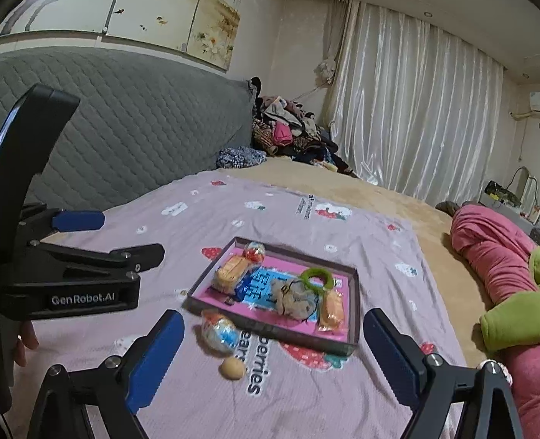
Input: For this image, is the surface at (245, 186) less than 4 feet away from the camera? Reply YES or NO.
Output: YES.
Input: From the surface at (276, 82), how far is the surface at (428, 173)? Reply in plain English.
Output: Between the surface at (276, 82) and the surface at (428, 173), the distance is 6.9 feet.
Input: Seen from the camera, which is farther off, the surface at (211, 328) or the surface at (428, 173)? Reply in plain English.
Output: Out of the surface at (211, 328) and the surface at (428, 173), the one further from the camera is the surface at (428, 173).
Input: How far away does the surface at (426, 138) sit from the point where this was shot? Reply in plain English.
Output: Along the camera's viewing axis, the surface at (426, 138) is 7.1 feet out.
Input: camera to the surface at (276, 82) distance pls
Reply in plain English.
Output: The surface at (276, 82) has a depth from the camera of 8.2 feet.
